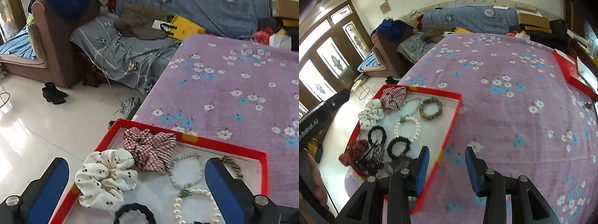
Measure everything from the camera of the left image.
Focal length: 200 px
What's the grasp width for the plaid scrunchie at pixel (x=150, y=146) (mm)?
76 mm
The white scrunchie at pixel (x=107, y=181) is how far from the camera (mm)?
248 mm
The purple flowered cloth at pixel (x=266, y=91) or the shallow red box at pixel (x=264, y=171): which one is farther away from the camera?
the purple flowered cloth
